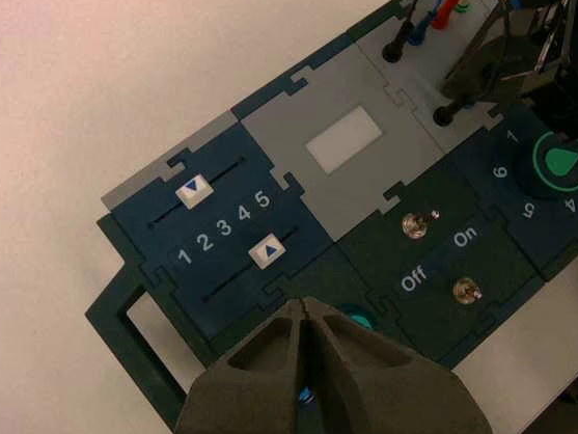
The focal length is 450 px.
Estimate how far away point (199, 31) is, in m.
0.387
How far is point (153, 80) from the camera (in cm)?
37.7
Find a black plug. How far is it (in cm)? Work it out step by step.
Pixel: (392, 52)
Opposite edges: (386, 60), (413, 25)
Apparent size = √((413 - 386)² + (60 - 25)²) = 44 px
Physical size ≈ 2.9 cm
Depth = focal length × physical size / apparent size = 450 × 2.9 / 44 = 29.7 cm
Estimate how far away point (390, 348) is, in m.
0.096
